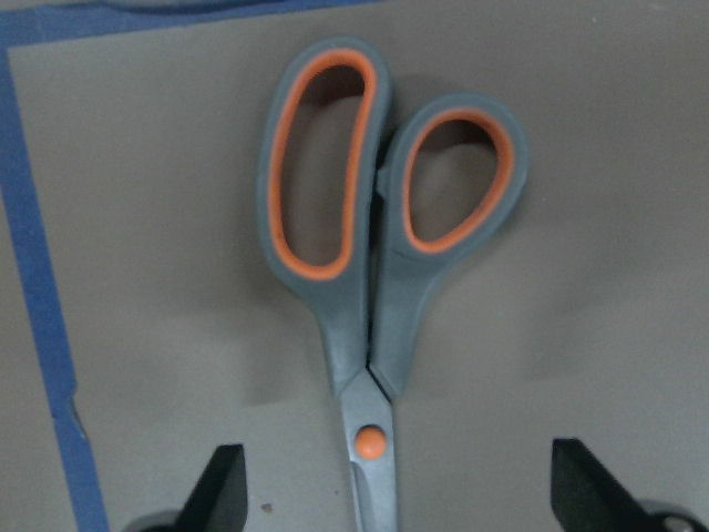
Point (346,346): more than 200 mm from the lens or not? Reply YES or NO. NO.
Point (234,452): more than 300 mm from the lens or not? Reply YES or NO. NO.
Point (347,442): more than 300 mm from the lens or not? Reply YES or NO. NO.
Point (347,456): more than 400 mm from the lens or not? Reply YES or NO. NO.
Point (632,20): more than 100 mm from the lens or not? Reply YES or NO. YES.
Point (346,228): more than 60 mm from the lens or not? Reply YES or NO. YES.
